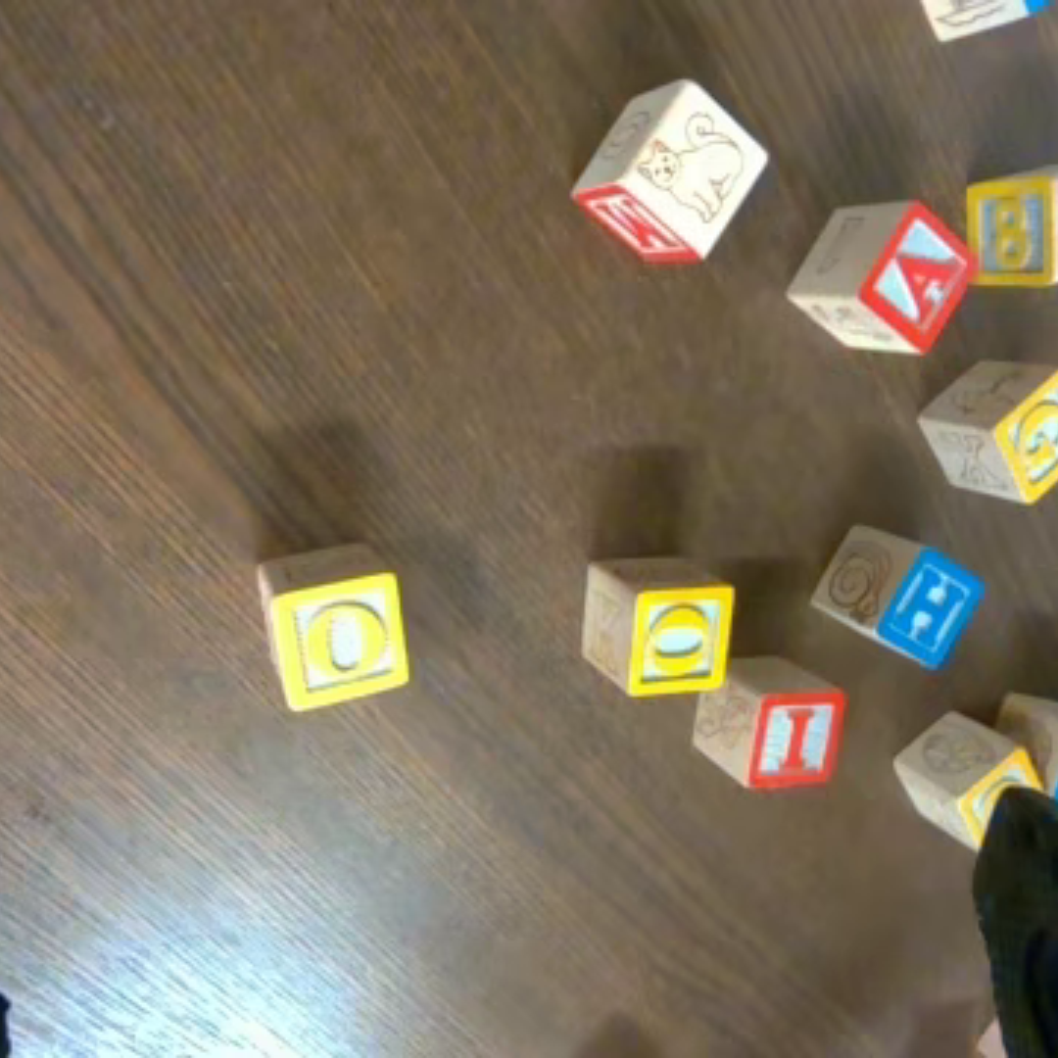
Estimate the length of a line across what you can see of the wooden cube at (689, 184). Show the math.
Physical size ≈ 3.6 cm
Edge pixels: (612, 133), (732, 213)
Apparent size = √((732 - 612)² + (213 - 133)²) = 144 px
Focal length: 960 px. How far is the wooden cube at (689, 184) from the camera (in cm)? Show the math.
Distance from the camera = focal length · physical size / apparent size = 960 · 3.6 / 144 = 24.0 cm
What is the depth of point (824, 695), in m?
0.28
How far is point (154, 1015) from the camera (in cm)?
27.3
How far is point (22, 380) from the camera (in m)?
0.22
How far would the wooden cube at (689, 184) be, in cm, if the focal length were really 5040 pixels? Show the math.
Distance from the camera = focal length · physical size / apparent size = 5040 · 3.6 / 144 = 126.0 cm
